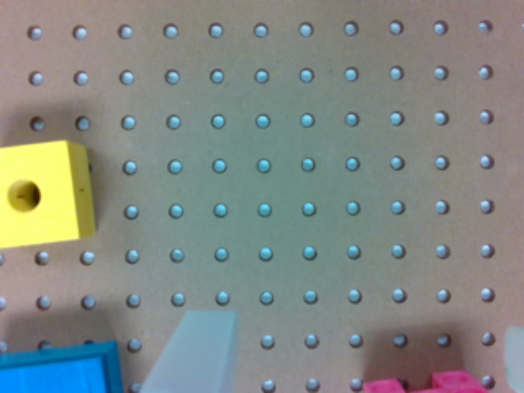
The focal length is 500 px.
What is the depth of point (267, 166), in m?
0.28
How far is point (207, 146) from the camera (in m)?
0.28
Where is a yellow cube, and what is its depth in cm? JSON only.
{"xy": [40, 194], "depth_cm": 26.9}
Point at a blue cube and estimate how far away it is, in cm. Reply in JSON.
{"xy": [58, 370], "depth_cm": 24.9}
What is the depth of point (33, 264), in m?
0.28
